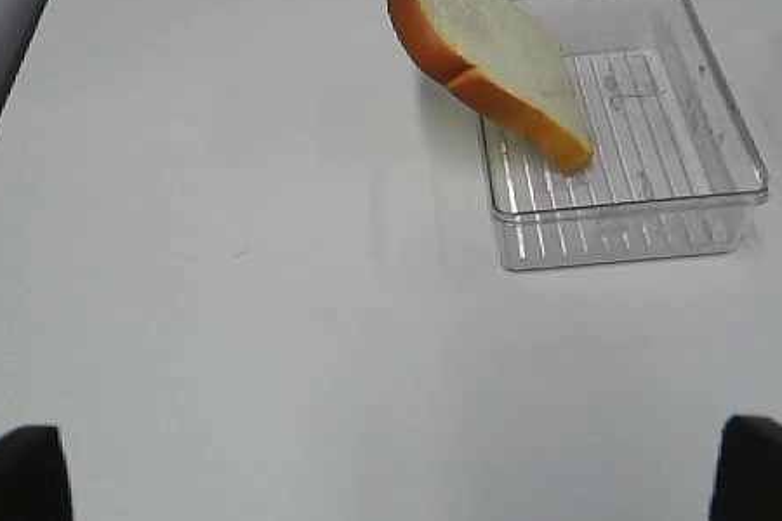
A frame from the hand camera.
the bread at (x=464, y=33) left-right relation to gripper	right
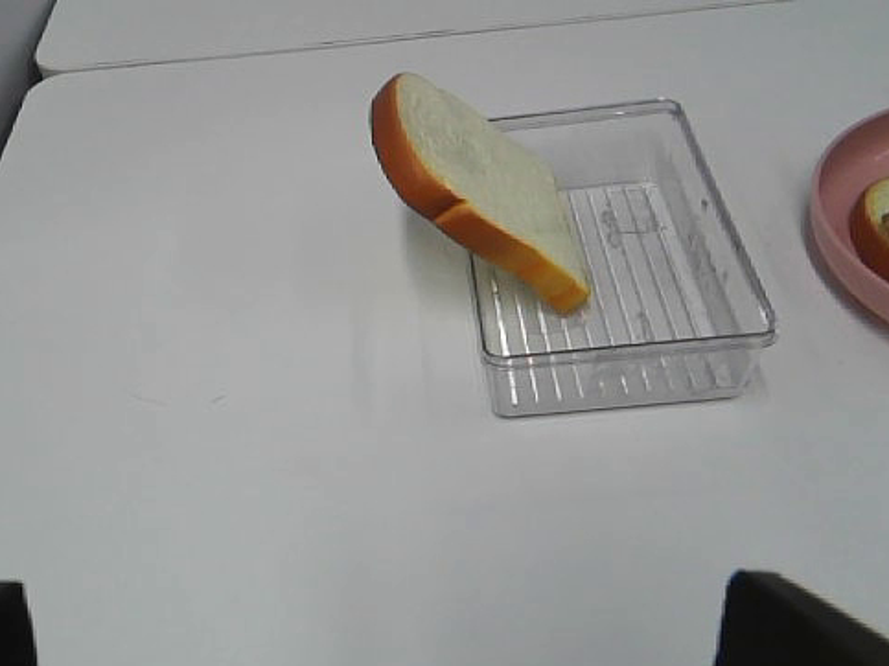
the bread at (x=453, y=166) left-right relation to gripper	right
